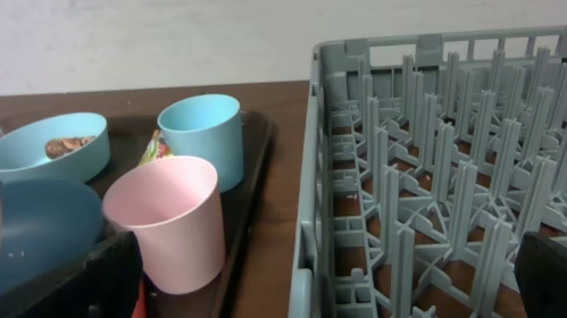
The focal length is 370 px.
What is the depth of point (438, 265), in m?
0.28
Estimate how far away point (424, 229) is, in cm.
30.0
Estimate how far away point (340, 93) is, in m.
0.50
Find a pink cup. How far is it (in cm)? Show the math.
Pixel: (160, 203)
Opposite edges: (141, 166), (217, 272)
Size in the image = √((217 - 141)² + (272 - 166)²) = 130 px
Actual size ≈ 9.9 cm
Distance = focal length · actual size / size in the image = 370 · 9.9 / 130 = 28.2 cm
